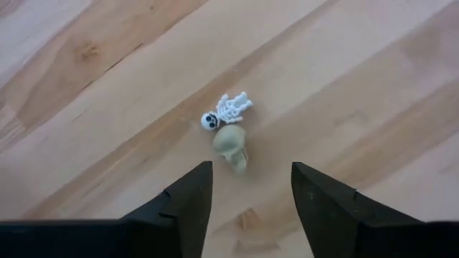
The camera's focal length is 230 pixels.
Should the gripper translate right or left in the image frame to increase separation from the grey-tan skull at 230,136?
right
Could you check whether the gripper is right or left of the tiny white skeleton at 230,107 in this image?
right
